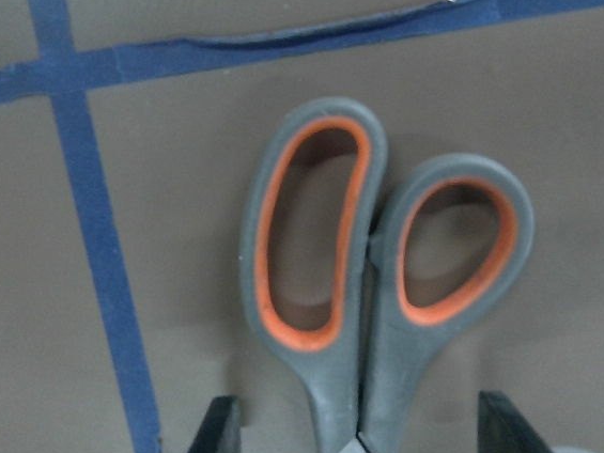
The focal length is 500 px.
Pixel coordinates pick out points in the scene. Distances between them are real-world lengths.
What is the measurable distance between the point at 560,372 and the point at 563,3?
107 mm

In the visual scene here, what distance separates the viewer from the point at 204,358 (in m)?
0.149

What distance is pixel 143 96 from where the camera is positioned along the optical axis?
138 millimetres

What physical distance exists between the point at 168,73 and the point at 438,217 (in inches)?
3.37

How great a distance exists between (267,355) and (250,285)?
2.3 cm

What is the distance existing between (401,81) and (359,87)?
0.012 metres

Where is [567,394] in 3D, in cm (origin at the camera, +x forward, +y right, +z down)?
(15.0, 8.2, 5.2)

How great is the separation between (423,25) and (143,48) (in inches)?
3.00

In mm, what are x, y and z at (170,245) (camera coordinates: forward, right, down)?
(144, -38, 5)

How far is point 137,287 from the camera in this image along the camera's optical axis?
0.479 ft

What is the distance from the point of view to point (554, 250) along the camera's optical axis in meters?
0.144

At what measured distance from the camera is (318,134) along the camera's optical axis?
0.457ft

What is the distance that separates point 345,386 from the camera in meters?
0.141

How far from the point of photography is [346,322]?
141mm

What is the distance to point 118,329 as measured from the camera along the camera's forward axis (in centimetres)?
14.8

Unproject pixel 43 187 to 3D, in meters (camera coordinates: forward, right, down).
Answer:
(0.142, -0.073, -0.011)

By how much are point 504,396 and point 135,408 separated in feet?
0.360

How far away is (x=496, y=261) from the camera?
0.142 metres
